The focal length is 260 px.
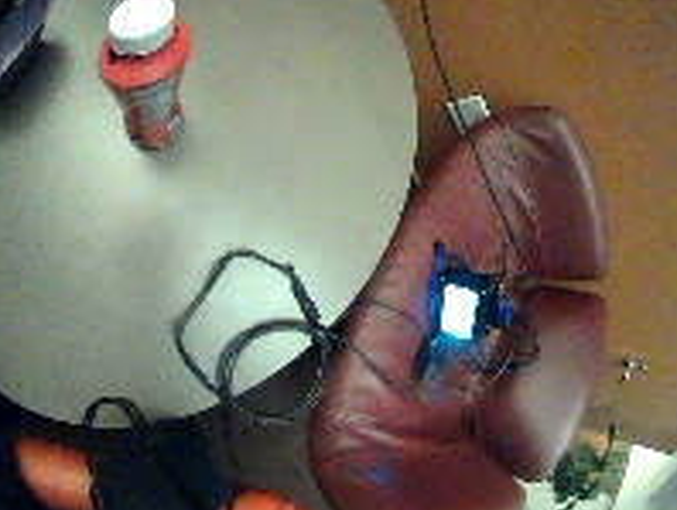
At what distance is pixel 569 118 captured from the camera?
1.213 ft

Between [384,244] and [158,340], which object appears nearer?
[158,340]

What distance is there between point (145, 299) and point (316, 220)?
228mm

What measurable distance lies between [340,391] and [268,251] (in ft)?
0.732

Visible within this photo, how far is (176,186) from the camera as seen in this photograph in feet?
0.843

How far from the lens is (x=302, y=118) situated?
32.6cm

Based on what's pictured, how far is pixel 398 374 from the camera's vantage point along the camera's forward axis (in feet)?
1.260

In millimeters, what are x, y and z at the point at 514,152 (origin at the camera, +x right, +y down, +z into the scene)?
(363, -226, 454)

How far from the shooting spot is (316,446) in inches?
12.11

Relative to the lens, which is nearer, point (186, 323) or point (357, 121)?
point (186, 323)

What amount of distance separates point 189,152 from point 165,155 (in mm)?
27

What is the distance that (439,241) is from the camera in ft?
1.424

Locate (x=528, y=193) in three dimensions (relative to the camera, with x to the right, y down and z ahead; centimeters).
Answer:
(41.3, -14.6, 47.7)

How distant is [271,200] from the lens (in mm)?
314

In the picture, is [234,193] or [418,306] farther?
[418,306]

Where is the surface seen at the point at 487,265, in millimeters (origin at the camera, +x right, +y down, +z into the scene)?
(323, 17, 509)

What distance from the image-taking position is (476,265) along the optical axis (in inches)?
19.50

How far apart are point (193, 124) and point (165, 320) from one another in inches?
8.77

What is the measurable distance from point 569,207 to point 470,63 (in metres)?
0.422

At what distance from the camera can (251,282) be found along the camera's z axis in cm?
30.7

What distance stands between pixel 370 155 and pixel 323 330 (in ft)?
0.876
